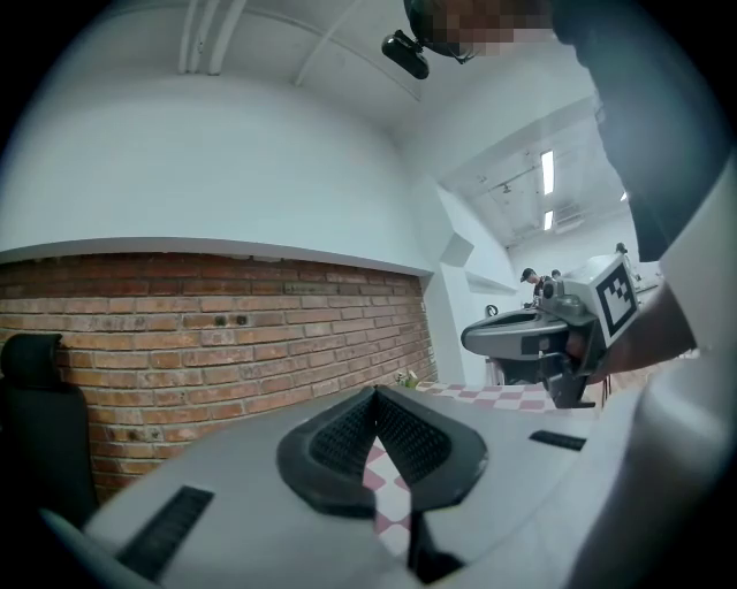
Judging by eye, the point at (285, 205) is 22.5 inches from the camera.
The range from the camera to the point at (432, 385) is 32.8 inches.
The distance from the camera to the point at (321, 296) is 29.0 inches.
